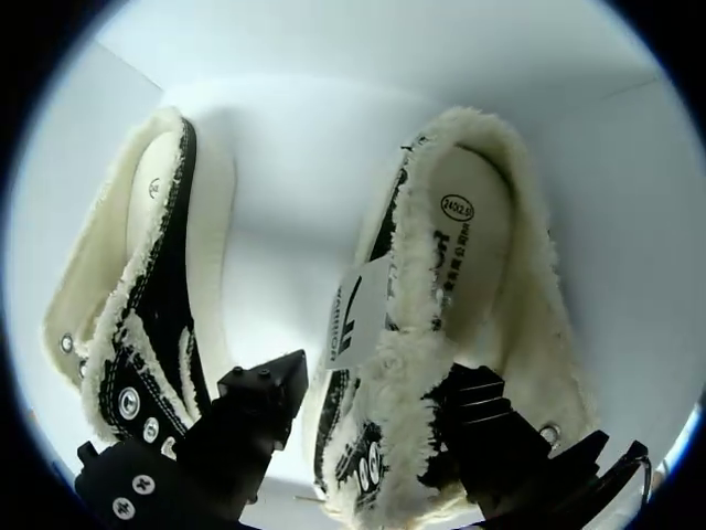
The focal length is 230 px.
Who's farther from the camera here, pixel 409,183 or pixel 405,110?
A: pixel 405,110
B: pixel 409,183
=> A
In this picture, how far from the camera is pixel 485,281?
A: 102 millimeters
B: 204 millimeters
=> A
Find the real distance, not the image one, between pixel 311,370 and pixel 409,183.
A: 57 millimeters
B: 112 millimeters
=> B
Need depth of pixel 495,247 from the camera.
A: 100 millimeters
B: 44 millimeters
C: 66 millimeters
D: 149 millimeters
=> A
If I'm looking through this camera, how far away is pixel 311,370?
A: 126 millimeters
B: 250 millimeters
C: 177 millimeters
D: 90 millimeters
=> A
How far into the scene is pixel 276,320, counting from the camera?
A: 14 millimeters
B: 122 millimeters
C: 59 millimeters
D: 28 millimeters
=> B
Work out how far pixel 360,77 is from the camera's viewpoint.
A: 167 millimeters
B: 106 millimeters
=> B
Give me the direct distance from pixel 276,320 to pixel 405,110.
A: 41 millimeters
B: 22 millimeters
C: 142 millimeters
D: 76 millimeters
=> C
